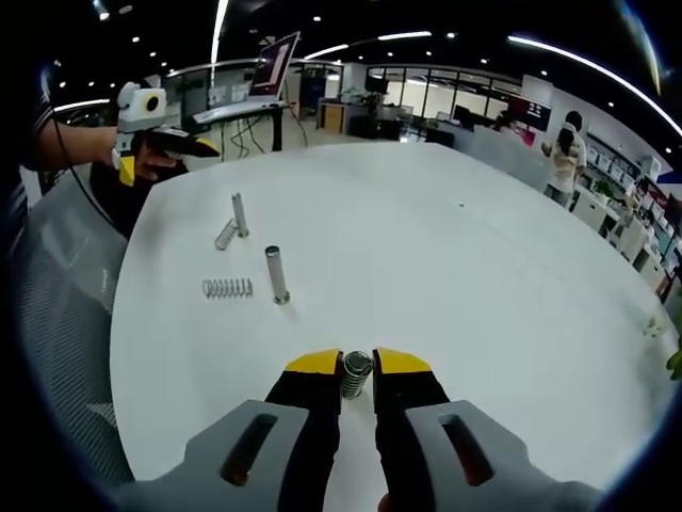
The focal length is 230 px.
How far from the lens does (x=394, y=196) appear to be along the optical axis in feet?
1.301

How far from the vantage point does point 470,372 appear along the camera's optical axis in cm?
14.8

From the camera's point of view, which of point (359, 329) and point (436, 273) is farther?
point (436, 273)

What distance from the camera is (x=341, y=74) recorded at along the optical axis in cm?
473.5

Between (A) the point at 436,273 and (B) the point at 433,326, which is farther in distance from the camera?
(A) the point at 436,273

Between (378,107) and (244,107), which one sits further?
(378,107)

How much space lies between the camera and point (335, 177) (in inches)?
17.85

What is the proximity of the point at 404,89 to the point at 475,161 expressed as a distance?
5.611 m

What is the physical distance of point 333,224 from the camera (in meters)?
0.306

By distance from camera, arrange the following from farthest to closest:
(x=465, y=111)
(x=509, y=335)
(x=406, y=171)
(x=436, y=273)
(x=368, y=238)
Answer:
(x=465, y=111)
(x=406, y=171)
(x=368, y=238)
(x=436, y=273)
(x=509, y=335)

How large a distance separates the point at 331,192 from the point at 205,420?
0.375m

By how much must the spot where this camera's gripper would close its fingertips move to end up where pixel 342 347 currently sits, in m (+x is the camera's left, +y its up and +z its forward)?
(0.011, -0.013, 0.042)

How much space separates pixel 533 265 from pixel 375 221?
26.6 centimetres

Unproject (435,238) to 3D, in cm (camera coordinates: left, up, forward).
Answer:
(-11.8, 2.0, 30.0)

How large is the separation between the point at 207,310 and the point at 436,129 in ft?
16.926

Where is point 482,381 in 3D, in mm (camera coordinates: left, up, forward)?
(-108, -106, 141)

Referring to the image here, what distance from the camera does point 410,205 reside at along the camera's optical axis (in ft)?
1.237

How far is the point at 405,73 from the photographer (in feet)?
14.655

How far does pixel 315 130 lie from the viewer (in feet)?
15.485

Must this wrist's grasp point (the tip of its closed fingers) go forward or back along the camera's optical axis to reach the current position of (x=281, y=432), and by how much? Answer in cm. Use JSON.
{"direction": "back", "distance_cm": 8.3}

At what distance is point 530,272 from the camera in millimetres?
256

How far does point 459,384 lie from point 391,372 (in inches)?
4.26

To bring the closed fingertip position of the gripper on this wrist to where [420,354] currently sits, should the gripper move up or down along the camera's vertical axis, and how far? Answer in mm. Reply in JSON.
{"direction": "down", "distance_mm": 21}

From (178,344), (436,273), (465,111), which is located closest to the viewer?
(178,344)

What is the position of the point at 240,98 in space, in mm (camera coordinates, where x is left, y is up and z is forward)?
(2680, 3725, 4045)

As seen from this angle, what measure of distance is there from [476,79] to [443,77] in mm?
874

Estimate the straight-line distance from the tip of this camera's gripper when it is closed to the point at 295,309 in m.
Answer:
0.085
